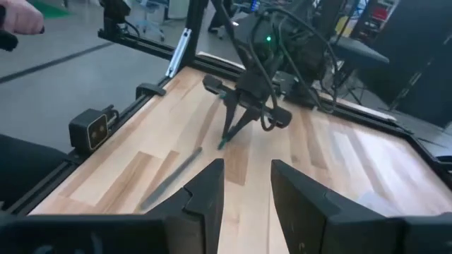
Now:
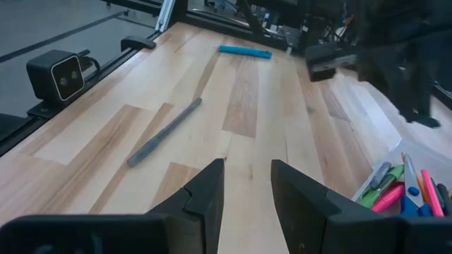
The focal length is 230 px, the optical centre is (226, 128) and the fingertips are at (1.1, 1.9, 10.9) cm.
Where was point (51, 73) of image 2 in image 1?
[87, 130]
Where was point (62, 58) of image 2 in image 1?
[95, 118]
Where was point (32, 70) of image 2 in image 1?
[73, 128]
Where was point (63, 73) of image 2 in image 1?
[94, 128]
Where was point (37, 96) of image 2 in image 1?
[72, 145]
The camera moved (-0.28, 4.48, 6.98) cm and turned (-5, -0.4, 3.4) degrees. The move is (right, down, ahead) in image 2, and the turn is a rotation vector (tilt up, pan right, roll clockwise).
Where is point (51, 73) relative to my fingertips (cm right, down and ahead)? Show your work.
Same point in image 1: (87, 130)
Lens distortion: small
Corrected for the turn = (87, 130) rotated by (5, 0.4, -3.4) degrees = (89, 118)
Disparity in y = 118 − 73 = 45 px
Pixels from centre = 118 − 128 = -10 px
Depth = (focal length × move down − pixels from centre × move ahead) ÷ disparity = (230 × 4.48 − (-10) × 6.98) ÷ 45 = (1030.4 − (-69.8)) ÷ 45 = 1100.2 ÷ 45 = 24.4 cm
Right of the camera ≈ -18.9 cm
Down from the camera ≈ -5.9 cm
Offset = (right, down, depth) − fingertips = (-18.9, -5.9, 24.4) − (1.1, 1.9, 10.9) = (-20.0, -7.8, 13.5) cm
Between the fingers? no
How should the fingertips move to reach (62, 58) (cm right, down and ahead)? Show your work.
Same point in image 1: (95, 118)
Lens distortion: small
Corrected for the turn = (95, 118) rotated by (5, 0.4, -3.4) degrees = (95, 106)
Disparity in y = 106 − 58 = 48 px
Pixels from centre = 106 − 128 = -22 px
Depth = (focal length × move down − pixels from centre × move ahead) ÷ disparity = (230 × 4.48 − (-22) × 6.98) ÷ 48 = (1030.4 − (-153.56)) ÷ 48 = 1183.96 ÷ 48 = 24.7 cm
Right of the camera ≈ -17.9 cm
Down from the camera ≈ -7.6 cm
Offset = (right, down, depth) − fingertips = (-17.9, -7.6, 24.7) − (1.1, 1.9, 10.9) = (-19.0, -9.5, 13.8) cm
Between the fingers? no
